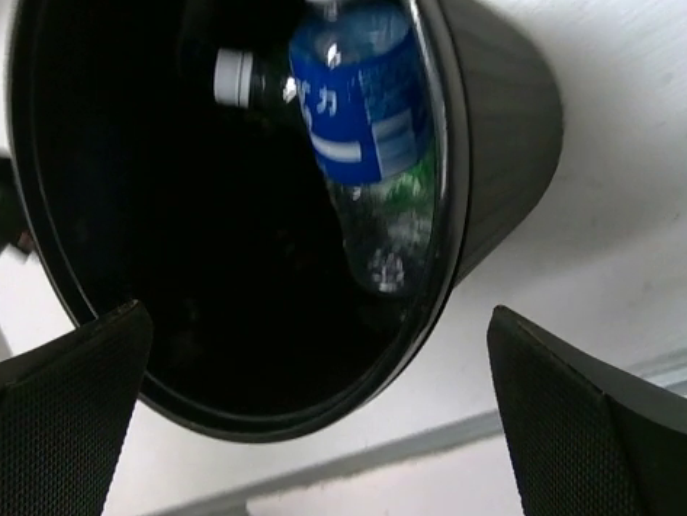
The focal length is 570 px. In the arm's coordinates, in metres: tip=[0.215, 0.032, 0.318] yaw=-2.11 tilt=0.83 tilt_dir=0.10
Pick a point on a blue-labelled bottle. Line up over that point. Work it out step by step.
Blue-labelled bottle: at (363, 111)
Where the gripper would land: (573, 184)
Error right in the image ≈ -0.058 m
Error up in the image ≈ 0.049 m
Image right, in the arm's axes = (cos(yaw), sin(yaw)) = (cos(-2.11), sin(-2.11)) = (-0.513, -0.858)
Image up, in the arm's axes = (-sin(yaw), cos(yaw)) = (0.858, -0.513)
Move = error right × image right + error up × image up = -0.058 × (-0.513, -0.858) + 0.049 × (0.858, -0.513) = (0.072, 0.025) m
Goal = tip + move = (0.215, 0.032) + (0.072, 0.025) = (0.287, 0.057) m
Length of the move = √(0.072² + 0.025²) = 0.076 m
Lined up before the move (within 0.02 m)? 0.076 ≥ 0.02, so no
